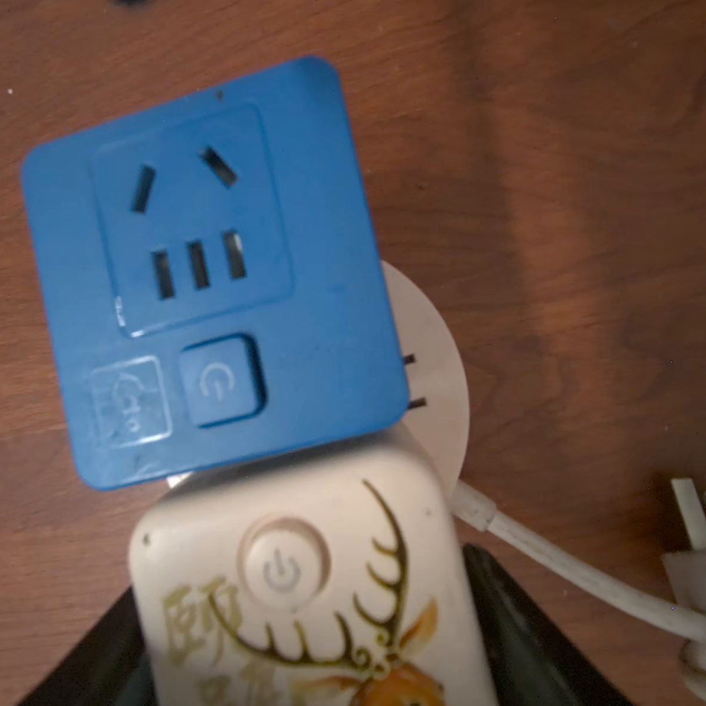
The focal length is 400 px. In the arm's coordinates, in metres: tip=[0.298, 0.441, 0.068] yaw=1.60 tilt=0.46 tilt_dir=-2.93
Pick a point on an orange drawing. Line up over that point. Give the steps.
Orange drawing: at (388, 683)
Going straight down, the gripper lands at: (331, 577)
Offset right in the picture ≈ 0.011 m
Offset up in the picture ≈ 0.006 m, ignoring height (the point only appears below the landing spot because of the viewpoint)
Picture right, in the arm's axes = (cos(yaw), sin(yaw)) = (cos(1.60), sin(1.60)) = (-0.029, 1.000)
Picture up, in the arm's axes = (-sin(yaw), cos(yaw)) = (-1.000, -0.029)
Move = offset right × picture right + offset up × picture up = 0.011 × (-0.029, 1.000) + 0.006 × (-1.000, -0.029) = (-0.006, 0.011) m
Target = tip + move = (0.298, 0.441) + (-0.006, 0.011) = (0.292, 0.452) m
Distance to move = √((-0.006)² + 0.011²) = 0.013 m
Lined up already (within 0.02 m)? 0.013 < 0.02, so yes
